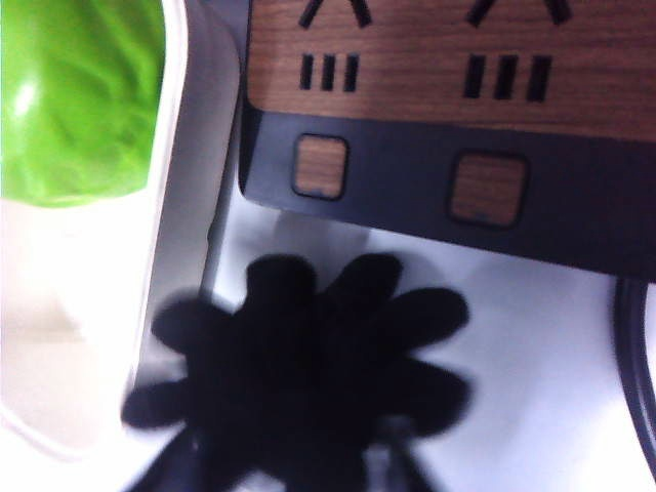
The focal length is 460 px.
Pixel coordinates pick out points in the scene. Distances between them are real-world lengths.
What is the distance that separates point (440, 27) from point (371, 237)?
0.225ft

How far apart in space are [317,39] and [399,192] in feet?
0.142

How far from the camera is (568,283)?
0.127 metres

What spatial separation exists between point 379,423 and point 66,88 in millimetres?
111

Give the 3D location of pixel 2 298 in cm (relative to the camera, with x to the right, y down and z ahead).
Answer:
(-14.8, 2.4, 20.9)

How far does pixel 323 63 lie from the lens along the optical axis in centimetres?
11.5

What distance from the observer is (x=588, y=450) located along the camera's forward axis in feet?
0.431

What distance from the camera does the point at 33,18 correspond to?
4.23 inches

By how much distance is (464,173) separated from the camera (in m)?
0.101

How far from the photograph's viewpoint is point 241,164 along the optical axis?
0.132 m

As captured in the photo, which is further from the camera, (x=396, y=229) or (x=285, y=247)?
(x=285, y=247)

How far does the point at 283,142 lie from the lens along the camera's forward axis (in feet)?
0.406

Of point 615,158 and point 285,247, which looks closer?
point 615,158

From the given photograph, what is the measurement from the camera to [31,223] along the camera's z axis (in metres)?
0.206

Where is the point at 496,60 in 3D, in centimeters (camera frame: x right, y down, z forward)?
(3.3, -3.7, 9.5)

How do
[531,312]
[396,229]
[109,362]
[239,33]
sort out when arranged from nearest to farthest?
[396,229], [531,312], [239,33], [109,362]

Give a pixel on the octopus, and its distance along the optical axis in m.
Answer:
[318, 359], 0.122 m

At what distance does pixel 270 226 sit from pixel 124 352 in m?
0.062
